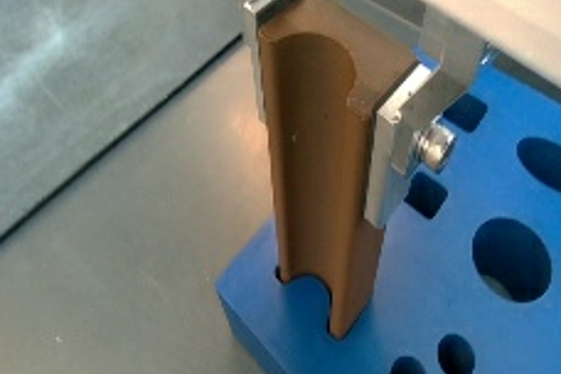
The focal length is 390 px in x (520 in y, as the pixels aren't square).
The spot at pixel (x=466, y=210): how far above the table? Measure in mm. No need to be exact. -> about 48 mm
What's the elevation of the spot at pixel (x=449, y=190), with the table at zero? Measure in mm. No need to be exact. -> about 48 mm
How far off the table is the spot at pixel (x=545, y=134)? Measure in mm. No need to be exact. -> about 48 mm
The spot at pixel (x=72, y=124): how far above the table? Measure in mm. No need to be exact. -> about 21 mm
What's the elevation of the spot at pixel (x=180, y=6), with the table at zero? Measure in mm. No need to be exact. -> about 33 mm
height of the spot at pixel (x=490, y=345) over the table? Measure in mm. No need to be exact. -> about 49 mm
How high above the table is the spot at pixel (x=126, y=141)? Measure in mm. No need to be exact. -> about 0 mm
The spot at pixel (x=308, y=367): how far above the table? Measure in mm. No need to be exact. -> about 49 mm
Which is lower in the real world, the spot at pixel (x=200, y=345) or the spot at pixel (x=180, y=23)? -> the spot at pixel (x=200, y=345)
